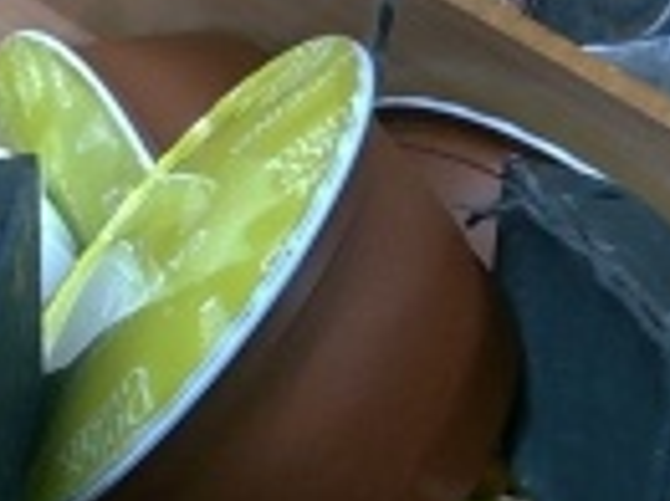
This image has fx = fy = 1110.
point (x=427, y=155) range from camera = 0.13 metres
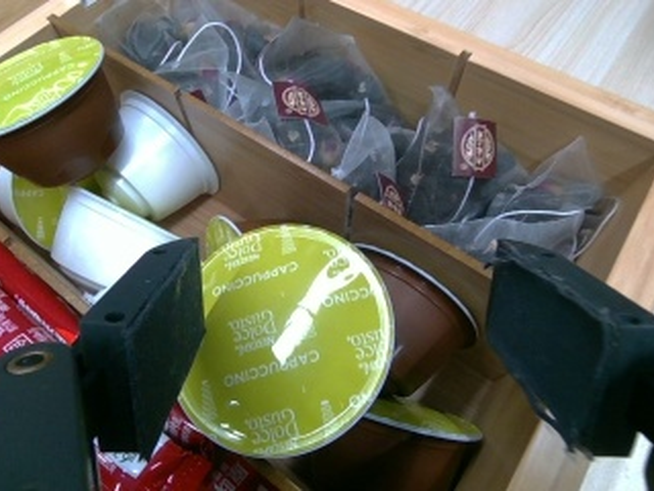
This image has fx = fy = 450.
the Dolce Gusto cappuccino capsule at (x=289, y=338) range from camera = 0.10 metres
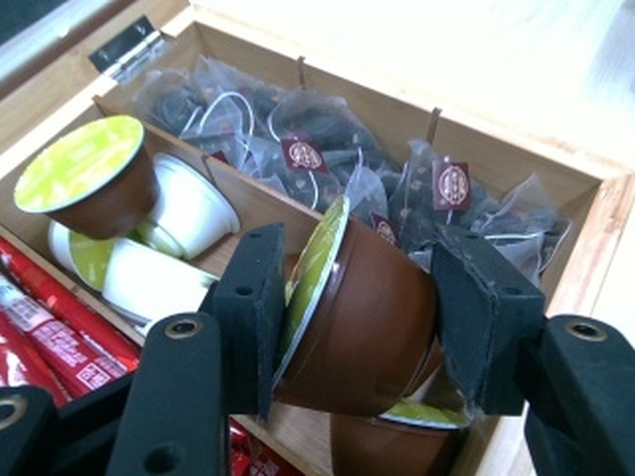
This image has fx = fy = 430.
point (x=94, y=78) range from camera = 0.21 metres
